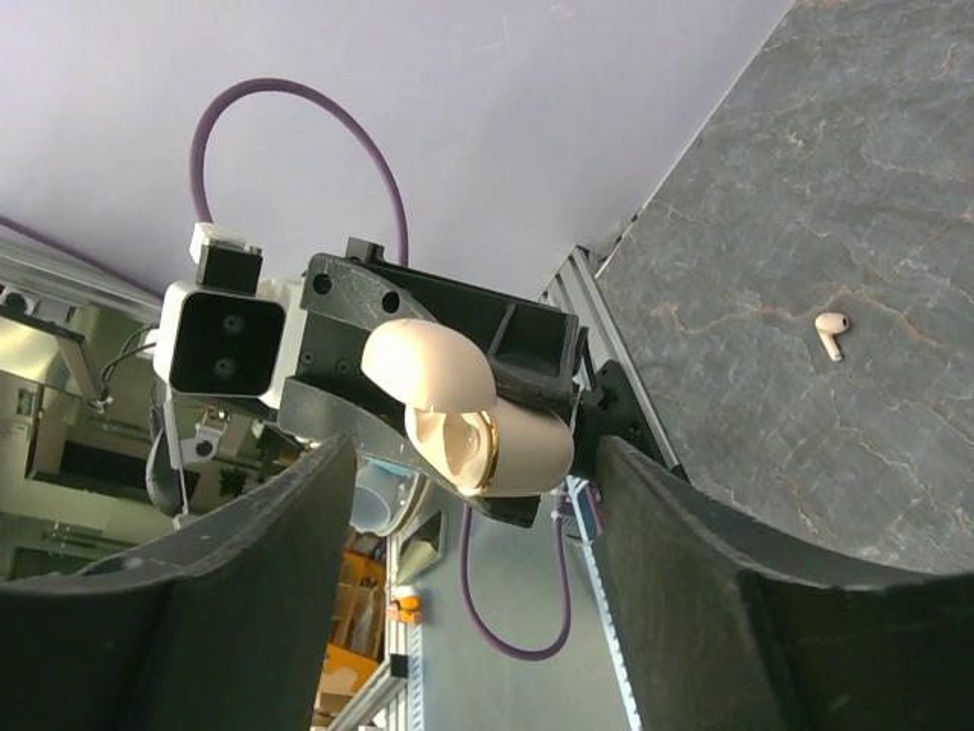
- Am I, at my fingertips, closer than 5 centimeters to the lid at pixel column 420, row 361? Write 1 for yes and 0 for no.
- 1
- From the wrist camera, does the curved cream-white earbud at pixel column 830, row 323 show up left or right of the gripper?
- The curved cream-white earbud at pixel column 830, row 323? right.
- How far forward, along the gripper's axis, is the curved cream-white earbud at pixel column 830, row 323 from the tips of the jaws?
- Something like 18.4 centimeters.
